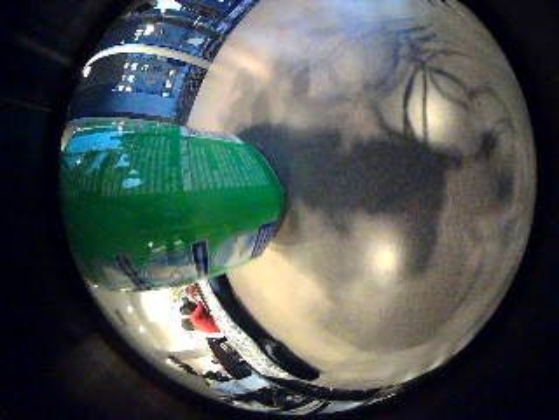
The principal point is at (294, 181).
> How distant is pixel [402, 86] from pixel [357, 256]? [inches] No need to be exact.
roughly 3 inches
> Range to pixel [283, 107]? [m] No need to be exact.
roughly 0.08 metres
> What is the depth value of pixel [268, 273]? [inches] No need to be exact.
roughly 3 inches
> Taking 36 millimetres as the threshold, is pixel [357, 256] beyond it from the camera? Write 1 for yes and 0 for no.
1
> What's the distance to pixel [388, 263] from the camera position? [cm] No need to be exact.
roughly 4 centimetres
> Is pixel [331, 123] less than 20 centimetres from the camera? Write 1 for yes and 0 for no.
1
